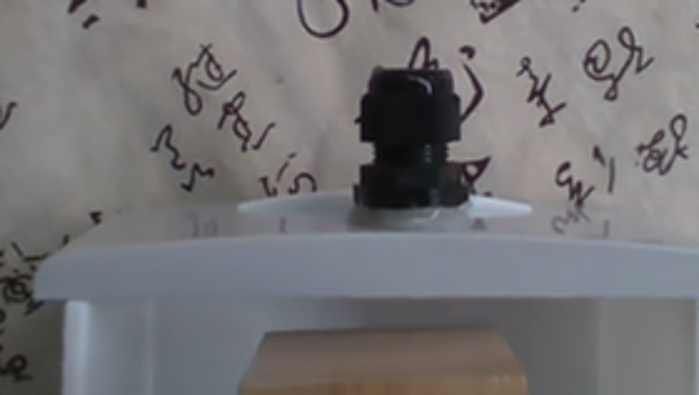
As far as I can tell, the spot at pixel (126,6) is 13.1 inches from the camera.
In camera coordinates, the spot at pixel (595,111) has a depth of 13.6 inches.
The distance between the lens and the spot at pixel (523,128) is 13.6 inches.
The 3D distance between the spot at pixel (662,73) and the spot at pixel (126,6) comes to 6.4 inches.
The image puts the spot at pixel (600,26) at a depth of 13.4 inches.
The spot at pixel (146,21) appears at a camera distance of 13.1 inches.
